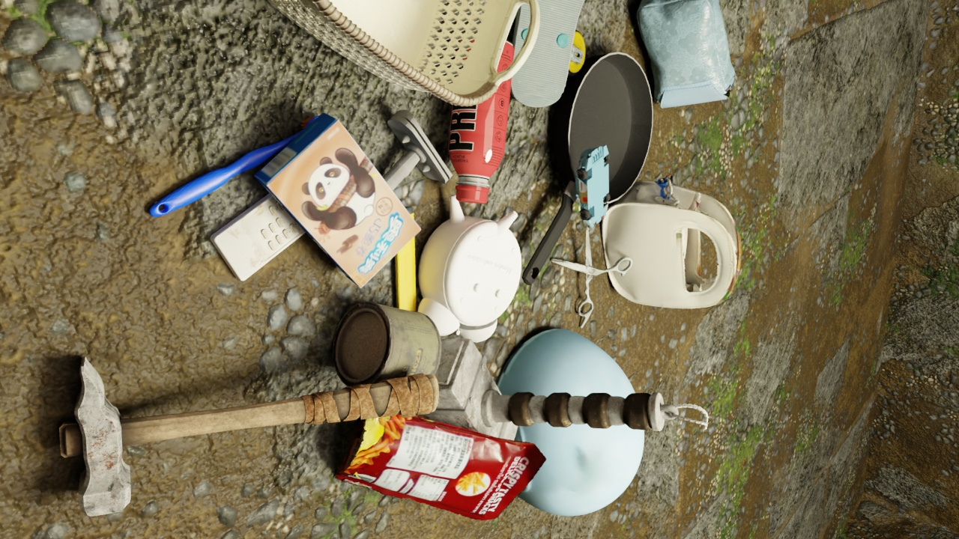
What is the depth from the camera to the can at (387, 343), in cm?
71.9
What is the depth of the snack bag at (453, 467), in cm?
76.2
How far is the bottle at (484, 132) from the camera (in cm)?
75.5
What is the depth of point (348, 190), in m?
0.635
